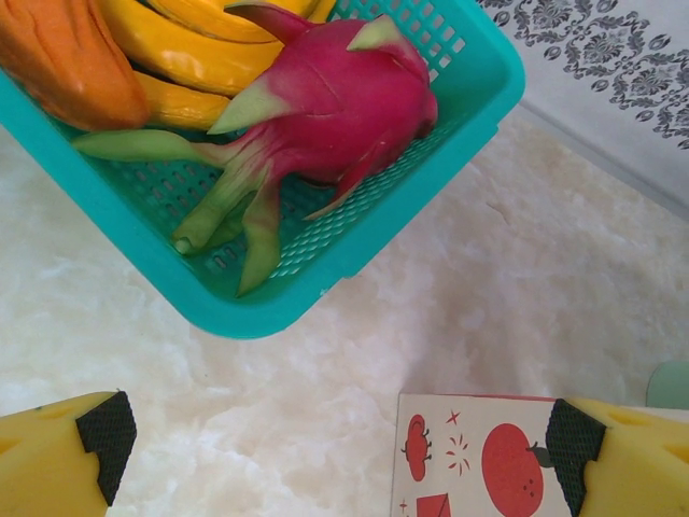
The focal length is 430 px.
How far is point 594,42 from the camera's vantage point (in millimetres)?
374

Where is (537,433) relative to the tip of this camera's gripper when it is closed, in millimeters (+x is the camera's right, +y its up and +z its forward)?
(84, -38, 83)

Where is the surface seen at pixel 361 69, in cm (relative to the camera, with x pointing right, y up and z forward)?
(1.3, 10.4, 22.7)

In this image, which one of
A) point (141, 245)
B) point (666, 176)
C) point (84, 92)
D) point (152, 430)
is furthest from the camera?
point (666, 176)

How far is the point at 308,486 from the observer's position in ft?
0.848

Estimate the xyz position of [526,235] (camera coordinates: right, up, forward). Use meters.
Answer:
(0.170, 0.024, 0.377)

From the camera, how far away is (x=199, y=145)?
239 millimetres

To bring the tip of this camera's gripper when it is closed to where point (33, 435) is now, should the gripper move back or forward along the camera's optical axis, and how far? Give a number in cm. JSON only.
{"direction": "back", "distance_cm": 2.3}

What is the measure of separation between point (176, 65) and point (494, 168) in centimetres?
27.6

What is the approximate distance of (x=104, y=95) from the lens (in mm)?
208

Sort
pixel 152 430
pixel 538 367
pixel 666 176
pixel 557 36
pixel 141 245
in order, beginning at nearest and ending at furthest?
pixel 141 245
pixel 152 430
pixel 538 367
pixel 557 36
pixel 666 176

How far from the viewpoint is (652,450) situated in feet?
0.222

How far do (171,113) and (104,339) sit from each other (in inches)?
5.50

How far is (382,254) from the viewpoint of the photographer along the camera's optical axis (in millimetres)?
321

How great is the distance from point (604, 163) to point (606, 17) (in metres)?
0.151

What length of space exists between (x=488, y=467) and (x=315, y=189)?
0.205m

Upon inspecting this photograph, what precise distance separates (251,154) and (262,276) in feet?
0.256

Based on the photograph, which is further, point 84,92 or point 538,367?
point 538,367

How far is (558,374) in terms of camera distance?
0.347 meters

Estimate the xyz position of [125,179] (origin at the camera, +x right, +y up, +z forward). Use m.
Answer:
(-0.135, 0.053, 0.268)

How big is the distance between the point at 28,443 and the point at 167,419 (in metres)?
0.190

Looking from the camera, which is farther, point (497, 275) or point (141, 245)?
point (497, 275)

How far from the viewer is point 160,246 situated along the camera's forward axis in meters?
0.165

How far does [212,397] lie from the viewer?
25.4cm

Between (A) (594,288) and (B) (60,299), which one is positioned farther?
(A) (594,288)

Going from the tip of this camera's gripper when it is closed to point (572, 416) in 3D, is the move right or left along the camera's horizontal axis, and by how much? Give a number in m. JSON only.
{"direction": "right", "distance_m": 0.047}

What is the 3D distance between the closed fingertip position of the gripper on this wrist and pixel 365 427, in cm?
20.2
